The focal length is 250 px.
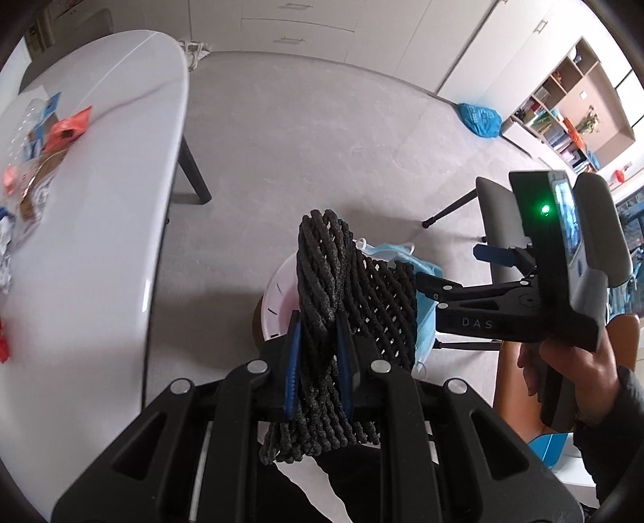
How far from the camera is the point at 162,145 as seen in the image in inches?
6.28

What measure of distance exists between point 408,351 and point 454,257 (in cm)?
114.7

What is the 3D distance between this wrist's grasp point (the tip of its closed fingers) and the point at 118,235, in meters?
0.151

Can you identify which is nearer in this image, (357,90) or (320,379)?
(320,379)

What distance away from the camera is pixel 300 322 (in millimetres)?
110

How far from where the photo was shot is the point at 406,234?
1.064 meters

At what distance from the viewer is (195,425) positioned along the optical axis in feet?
0.182

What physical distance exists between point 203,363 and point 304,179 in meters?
0.853

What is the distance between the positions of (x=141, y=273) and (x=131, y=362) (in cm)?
5.8

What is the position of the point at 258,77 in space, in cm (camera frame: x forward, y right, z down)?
(123.5, -38.2, -119.4)

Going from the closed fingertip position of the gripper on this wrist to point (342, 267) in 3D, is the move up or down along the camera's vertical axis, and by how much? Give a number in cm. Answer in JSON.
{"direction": "up", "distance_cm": 3.2}

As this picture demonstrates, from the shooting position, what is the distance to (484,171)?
1.378 m

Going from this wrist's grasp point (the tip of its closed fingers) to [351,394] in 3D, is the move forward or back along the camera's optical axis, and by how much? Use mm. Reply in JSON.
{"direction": "back", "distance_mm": 63}

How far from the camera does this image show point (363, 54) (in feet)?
4.234

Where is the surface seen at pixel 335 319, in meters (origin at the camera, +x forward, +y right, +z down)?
(0.111, 0.008, 0.026)

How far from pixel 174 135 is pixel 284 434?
228 millimetres

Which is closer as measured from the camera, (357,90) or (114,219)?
(114,219)

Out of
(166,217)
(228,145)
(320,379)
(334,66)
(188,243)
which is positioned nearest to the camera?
(320,379)

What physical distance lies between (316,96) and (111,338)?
5.083 ft

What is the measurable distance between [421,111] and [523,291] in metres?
1.815

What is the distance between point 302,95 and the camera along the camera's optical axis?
1.233m

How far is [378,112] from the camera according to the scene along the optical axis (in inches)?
51.49

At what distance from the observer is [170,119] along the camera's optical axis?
16.9 cm

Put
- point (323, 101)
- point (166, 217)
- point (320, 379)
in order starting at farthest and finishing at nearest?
point (323, 101), point (166, 217), point (320, 379)

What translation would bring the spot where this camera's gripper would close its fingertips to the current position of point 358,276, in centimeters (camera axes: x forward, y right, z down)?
(0.1, 2.2, -2.7)

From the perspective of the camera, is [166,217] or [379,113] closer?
[166,217]

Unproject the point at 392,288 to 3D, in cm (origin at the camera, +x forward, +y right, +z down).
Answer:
(13.4, 4.2, 1.5)
